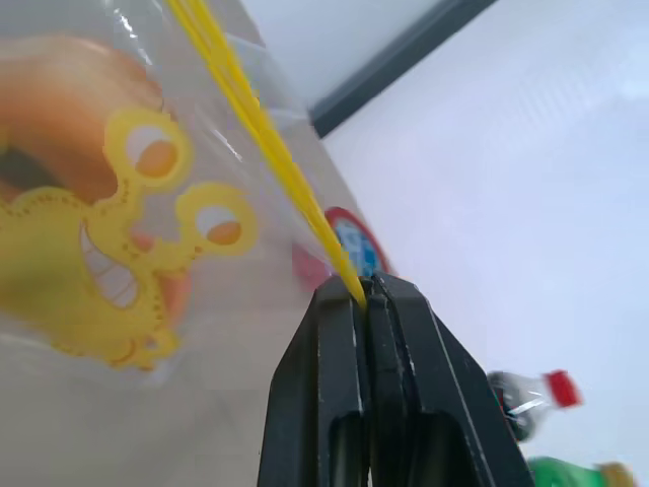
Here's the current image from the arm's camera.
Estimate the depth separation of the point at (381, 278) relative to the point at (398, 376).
0.021 m

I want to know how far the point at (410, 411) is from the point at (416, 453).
0.007 m

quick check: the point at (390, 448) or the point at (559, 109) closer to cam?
the point at (390, 448)

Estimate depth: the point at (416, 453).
0.059 m

